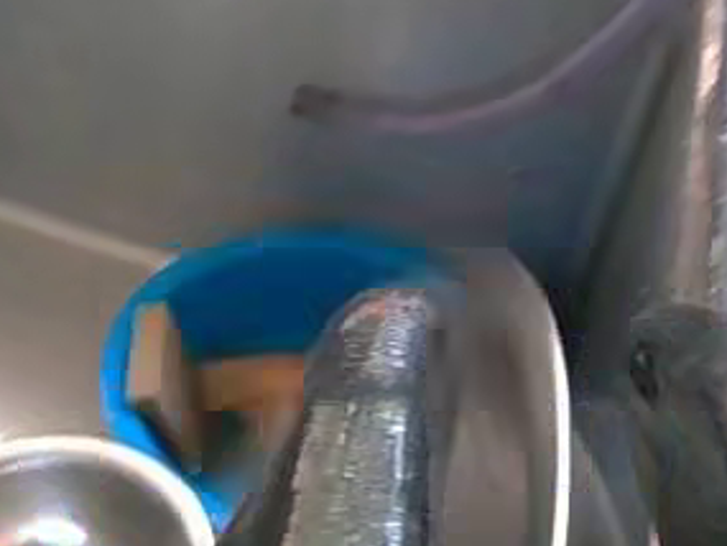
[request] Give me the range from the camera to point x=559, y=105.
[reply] 37.7 centimeters.
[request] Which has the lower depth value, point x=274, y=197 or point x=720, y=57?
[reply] Point x=720, y=57.
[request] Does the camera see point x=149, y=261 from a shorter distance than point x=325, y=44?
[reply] No.
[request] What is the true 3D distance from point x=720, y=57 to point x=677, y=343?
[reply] 19.4 centimeters.
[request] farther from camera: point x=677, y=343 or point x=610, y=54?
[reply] Point x=610, y=54.
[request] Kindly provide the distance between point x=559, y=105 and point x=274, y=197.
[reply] 14.4 centimeters.
